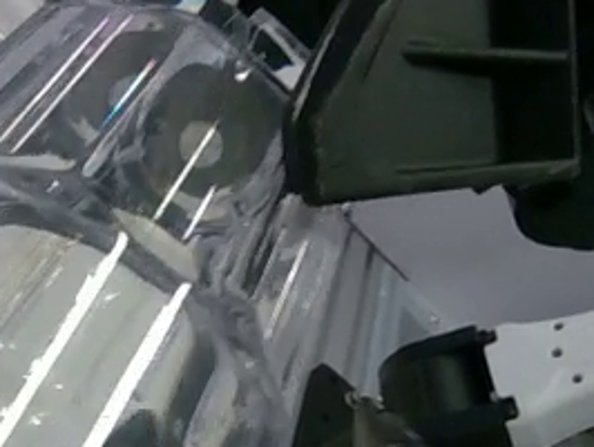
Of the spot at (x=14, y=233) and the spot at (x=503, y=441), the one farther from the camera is the spot at (x=503, y=441).
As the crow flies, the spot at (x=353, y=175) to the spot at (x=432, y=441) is 35.0 centimetres.
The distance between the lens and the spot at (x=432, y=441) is 46.2 centimetres.
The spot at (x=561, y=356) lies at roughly 46.7 centimetres from the camera.
